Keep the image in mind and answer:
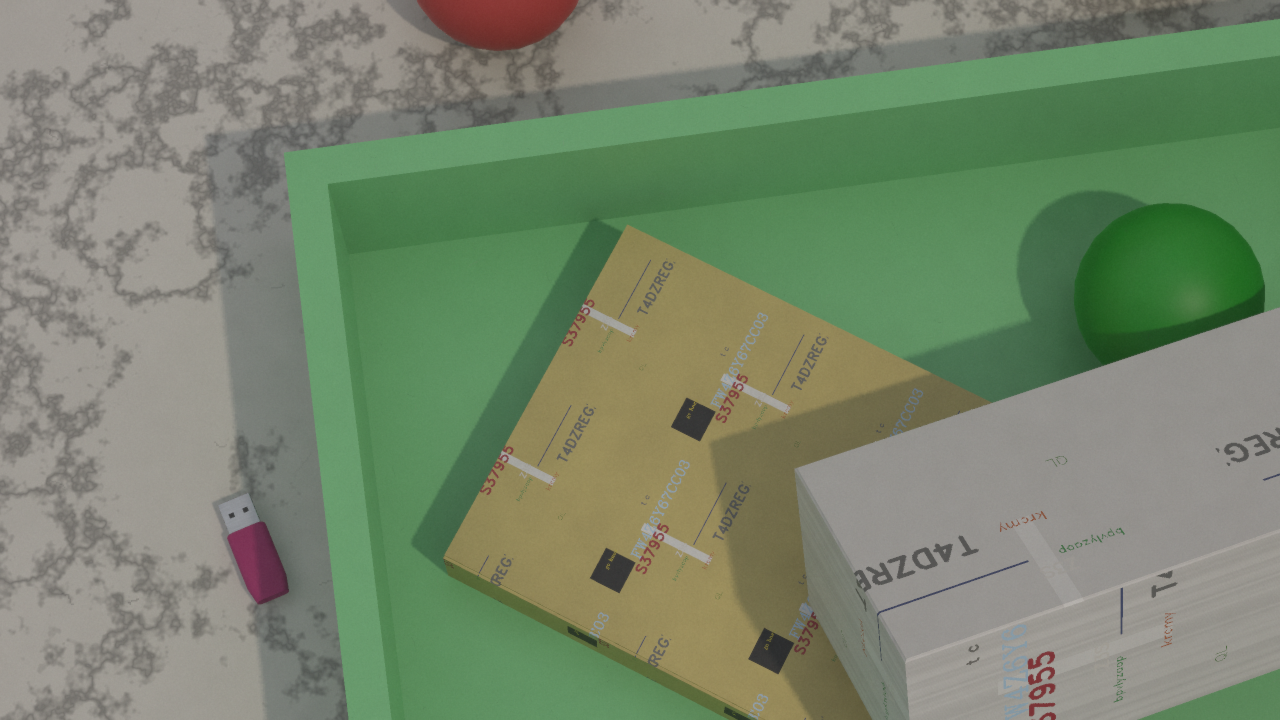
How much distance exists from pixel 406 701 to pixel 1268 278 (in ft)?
1.153

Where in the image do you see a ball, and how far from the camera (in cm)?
[1163, 280], 89.9 cm

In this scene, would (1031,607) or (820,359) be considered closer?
(1031,607)

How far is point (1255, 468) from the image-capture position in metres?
0.832

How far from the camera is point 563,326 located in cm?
96.2

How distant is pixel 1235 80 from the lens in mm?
933

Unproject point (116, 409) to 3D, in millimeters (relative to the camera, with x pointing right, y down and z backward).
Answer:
(-191, 18, -954)

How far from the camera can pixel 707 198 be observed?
969mm

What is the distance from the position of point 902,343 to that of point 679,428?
0.096 meters

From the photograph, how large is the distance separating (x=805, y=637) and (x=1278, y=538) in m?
0.170

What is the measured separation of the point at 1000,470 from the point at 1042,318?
0.133 m

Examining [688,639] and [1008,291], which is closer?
[688,639]

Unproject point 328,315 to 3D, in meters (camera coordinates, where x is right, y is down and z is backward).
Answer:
(-0.105, -0.015, -0.887)

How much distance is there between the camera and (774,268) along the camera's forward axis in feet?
3.178

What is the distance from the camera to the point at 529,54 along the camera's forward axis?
3.271 ft

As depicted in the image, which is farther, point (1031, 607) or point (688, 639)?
point (688, 639)

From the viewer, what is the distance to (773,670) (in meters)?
0.895

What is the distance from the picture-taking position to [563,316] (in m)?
0.963
